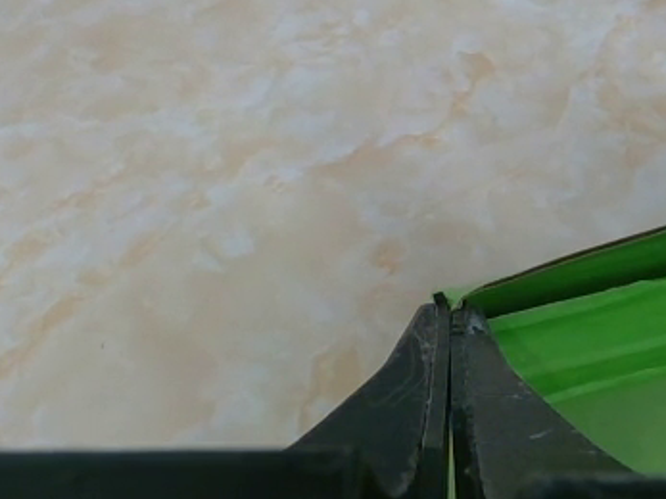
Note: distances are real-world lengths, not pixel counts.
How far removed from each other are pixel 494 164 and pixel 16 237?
0.594 feet

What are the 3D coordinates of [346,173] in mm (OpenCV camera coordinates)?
(6, -30, 295)

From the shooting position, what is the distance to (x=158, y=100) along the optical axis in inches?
13.23

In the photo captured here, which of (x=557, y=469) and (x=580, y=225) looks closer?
(x=557, y=469)

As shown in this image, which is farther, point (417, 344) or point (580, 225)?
point (580, 225)

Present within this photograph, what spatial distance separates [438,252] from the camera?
0.873 feet

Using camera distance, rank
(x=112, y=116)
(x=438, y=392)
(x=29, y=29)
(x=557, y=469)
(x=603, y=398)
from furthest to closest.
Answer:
1. (x=29, y=29)
2. (x=112, y=116)
3. (x=603, y=398)
4. (x=438, y=392)
5. (x=557, y=469)

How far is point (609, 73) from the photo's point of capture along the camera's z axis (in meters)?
0.31

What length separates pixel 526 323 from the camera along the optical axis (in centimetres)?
14.6

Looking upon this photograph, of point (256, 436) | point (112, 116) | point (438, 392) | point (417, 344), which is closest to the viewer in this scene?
point (438, 392)

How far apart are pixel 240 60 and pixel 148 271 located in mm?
119

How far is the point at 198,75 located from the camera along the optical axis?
0.34m

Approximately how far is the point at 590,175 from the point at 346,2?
0.16m

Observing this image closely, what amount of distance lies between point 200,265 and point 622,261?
165mm

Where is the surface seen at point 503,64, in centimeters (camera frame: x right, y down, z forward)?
(7.6, -8.3, 32.6)

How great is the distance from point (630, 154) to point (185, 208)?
0.571 ft

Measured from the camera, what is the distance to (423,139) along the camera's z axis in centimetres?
30.3

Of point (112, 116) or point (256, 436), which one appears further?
point (112, 116)

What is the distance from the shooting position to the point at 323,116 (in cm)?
31.8

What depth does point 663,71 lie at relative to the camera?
0.31 metres

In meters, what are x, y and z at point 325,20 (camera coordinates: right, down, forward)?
(-0.003, -0.110, 0.361)

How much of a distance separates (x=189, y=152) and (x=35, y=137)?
2.65 inches

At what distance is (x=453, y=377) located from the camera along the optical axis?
0.341ft
